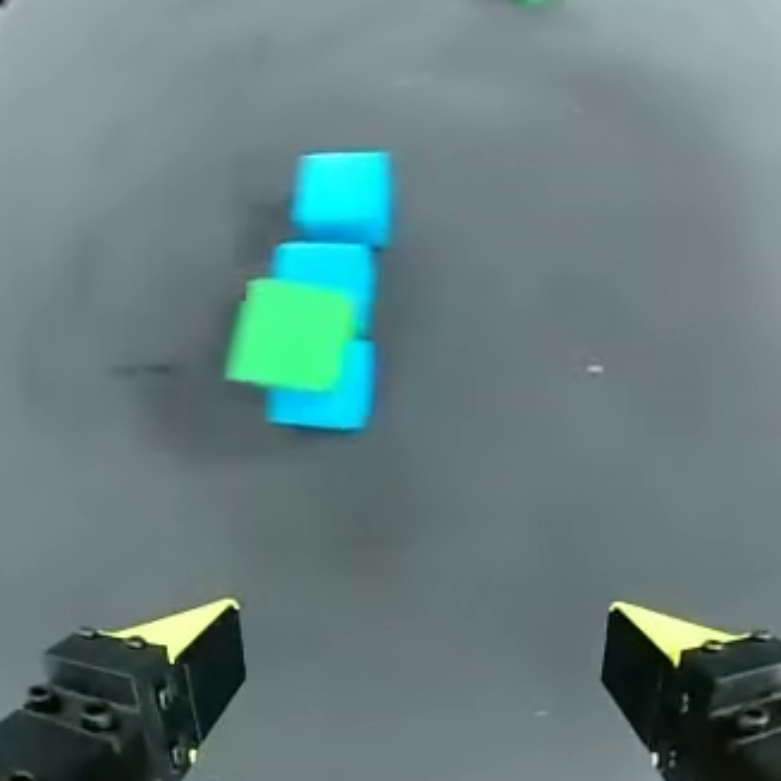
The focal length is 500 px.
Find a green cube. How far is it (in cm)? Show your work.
Pixel: (290, 337)
Edge pixels: (284, 385), (302, 286)
Span in the image = √((302 − 284)² + (385 − 286)²) = 101 px
Real span ≈ 2.9 cm
Depth = focal length × real span / span in the image = 500 × 2.9 / 101 = 14.4 cm
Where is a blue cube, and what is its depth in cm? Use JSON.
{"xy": [342, 194], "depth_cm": 16.9}
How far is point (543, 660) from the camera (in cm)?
19.5
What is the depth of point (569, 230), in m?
0.198
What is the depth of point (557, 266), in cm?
19.8
